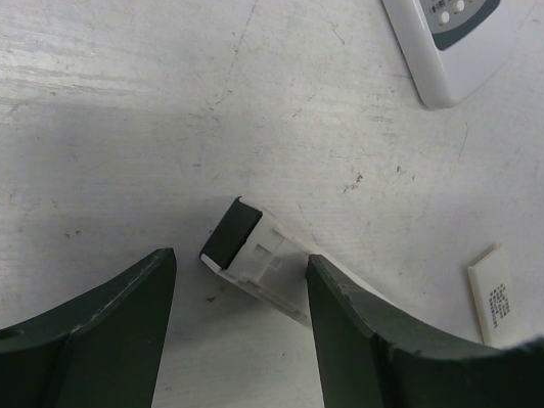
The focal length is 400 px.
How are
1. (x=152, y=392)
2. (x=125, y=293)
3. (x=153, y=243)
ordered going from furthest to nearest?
(x=153, y=243), (x=152, y=392), (x=125, y=293)

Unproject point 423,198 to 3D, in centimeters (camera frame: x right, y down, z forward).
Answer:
(7.6, -0.2, 20.6)

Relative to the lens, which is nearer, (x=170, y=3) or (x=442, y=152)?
(x=170, y=3)

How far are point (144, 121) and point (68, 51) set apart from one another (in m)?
0.031

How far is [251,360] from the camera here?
0.576 ft

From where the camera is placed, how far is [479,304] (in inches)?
9.33

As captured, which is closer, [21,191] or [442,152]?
[21,191]

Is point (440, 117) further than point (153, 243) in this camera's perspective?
Yes

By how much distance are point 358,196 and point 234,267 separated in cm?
7.4

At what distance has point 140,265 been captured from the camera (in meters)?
0.124

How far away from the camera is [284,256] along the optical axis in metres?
0.151

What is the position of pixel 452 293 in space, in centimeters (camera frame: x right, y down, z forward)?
(10.2, 5.1, 23.1)

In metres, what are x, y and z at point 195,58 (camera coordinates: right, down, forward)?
(-0.027, -0.051, 0.142)

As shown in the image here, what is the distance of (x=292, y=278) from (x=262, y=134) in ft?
0.188

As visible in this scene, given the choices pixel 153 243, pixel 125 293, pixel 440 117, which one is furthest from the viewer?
pixel 440 117

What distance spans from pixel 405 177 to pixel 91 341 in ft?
0.534

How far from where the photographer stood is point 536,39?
0.734 ft

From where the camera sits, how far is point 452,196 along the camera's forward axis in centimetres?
21.6

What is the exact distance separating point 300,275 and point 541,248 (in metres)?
0.194

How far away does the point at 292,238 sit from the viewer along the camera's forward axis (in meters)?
0.151

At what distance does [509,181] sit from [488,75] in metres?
0.075

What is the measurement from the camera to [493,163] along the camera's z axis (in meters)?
0.226

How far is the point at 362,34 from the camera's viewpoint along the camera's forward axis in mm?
172
